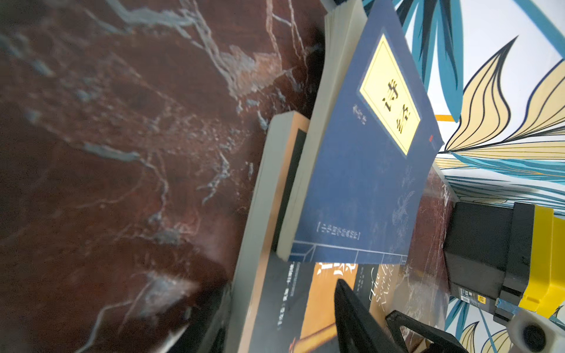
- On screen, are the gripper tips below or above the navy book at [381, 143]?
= below
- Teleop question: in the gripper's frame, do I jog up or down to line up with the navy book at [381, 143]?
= up
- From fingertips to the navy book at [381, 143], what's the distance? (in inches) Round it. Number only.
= 4
